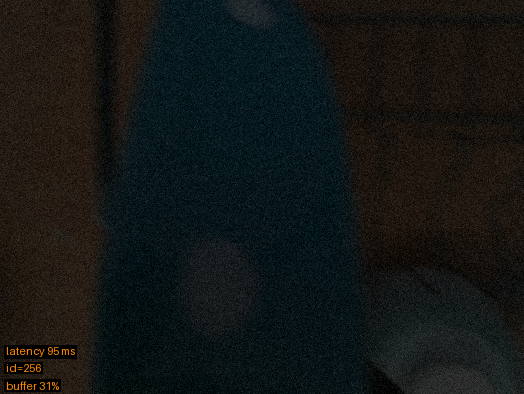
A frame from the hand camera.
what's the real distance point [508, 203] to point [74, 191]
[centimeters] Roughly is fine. Roughly 32cm.
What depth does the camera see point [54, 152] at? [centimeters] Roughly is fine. Roughly 26cm.
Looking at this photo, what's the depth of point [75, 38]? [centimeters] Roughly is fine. Roughly 24cm.
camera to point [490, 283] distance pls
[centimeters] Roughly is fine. Roughly 22cm.
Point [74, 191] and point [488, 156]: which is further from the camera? Point [74, 191].
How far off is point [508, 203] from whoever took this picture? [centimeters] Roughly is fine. Roughly 21cm.
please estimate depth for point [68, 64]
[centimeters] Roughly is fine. Roughly 24cm.
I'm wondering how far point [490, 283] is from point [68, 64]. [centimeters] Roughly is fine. Roughly 35cm.
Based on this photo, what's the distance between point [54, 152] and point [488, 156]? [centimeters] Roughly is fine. Roughly 32cm.
